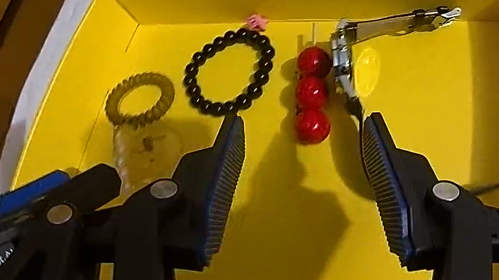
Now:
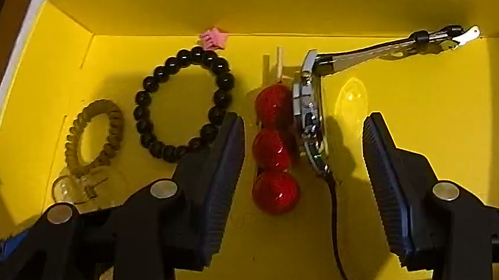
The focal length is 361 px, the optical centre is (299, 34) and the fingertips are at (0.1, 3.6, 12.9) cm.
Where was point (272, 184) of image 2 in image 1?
[310, 119]
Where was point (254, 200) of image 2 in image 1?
[294, 134]
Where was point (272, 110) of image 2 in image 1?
[311, 64]
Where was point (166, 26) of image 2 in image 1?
[210, 14]
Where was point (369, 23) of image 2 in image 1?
[383, 6]
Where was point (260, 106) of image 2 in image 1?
[301, 61]
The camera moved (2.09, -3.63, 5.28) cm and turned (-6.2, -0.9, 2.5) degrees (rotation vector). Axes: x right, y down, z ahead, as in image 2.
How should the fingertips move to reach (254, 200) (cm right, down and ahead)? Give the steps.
Match in image 1: (294, 134)
Lens distortion: too large to triangulate
Estimated depth ≈ 13.7 cm
Right of the camera ≈ -1.9 cm
Down from the camera ≈ 6.9 cm
Offset = (right, down, depth) - fingertips = (-1.9, 6.9, 13.7) - (0.1, 3.6, 12.9) = (-2.0, 3.3, 0.8) cm
Between the fingers? no
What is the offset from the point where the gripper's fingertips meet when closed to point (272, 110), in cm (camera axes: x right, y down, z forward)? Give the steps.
Match in image 1: (311, 64)
Lens distortion: small
Corrected for the turn = (311, 64) rotated by (6.2, 0.9, -2.5) degrees = (317, 24)
Shift in y = 24 - 110 = -86 px
Pixels from centre = 24 - 34 = -10 px
Depth = (focal length × move down - pixels from centre × move ahead) / shift = (361 × (-3.63) - (-10) × 5.28) / (-86) = (-1310.43 - (-52.8)) / (-86) = -1257.63 / (-86) = 14.6 cm
Right of the camera = (x - centre x) × depth / focal length = (272 - 299) × 14.6 / 361 = -1.1 cm
Down from the camera = (y - centre y) × depth / focal length = (110 - 34) × 14.6 / 361 = 3.1 cm
Offset = (right, down, depth) - fingertips = (-1.1, 3.1, 14.6) - (0.1, 3.6, 12.9) = (-1.2, -0.5, 1.7) cm
Between the fingers? no
